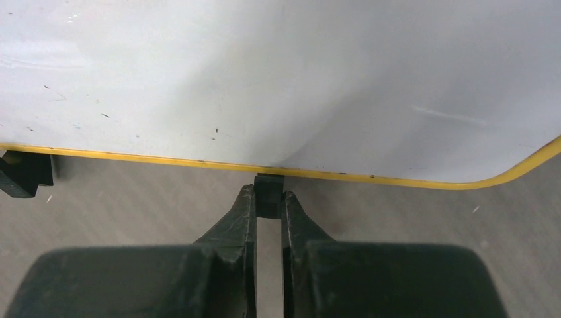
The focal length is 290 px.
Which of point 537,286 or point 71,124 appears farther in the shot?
point 537,286

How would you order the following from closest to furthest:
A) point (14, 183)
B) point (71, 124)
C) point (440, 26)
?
1. point (440, 26)
2. point (71, 124)
3. point (14, 183)

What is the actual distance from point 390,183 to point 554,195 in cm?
9.3

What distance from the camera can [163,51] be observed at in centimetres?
9.9

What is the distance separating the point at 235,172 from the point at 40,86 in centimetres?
9.6

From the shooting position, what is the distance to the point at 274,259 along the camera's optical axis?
175 millimetres

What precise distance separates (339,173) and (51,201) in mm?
183

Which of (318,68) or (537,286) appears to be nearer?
(318,68)

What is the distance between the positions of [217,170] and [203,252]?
0.136 meters

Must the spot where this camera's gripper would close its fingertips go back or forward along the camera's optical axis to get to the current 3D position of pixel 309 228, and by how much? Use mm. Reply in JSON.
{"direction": "back", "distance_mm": 56}

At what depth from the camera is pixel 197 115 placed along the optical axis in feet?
0.392

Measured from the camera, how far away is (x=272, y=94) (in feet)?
0.361

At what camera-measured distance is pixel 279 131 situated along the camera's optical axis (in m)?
0.124

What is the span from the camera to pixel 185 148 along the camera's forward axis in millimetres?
135

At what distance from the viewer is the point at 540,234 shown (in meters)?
0.157

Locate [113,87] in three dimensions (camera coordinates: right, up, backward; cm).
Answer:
(-6.4, 3.0, -11.1)

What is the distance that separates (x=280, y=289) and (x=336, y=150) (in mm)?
101

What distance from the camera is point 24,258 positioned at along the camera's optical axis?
194mm

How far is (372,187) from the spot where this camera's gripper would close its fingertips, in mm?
58

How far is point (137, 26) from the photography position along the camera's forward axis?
9.4cm

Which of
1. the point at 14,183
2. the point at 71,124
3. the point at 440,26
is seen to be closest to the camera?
the point at 440,26

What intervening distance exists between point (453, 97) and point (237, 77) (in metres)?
0.080

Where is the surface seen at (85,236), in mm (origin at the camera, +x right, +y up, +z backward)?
(-126, -49, -186)

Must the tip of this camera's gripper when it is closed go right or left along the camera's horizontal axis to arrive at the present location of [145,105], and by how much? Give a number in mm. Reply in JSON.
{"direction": "left", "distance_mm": 51}

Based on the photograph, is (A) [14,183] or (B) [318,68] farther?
(A) [14,183]

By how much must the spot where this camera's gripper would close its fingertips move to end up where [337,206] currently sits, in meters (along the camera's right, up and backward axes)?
(0.038, -0.007, -0.016)

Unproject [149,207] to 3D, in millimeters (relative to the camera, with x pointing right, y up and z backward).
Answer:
(-80, -28, -177)
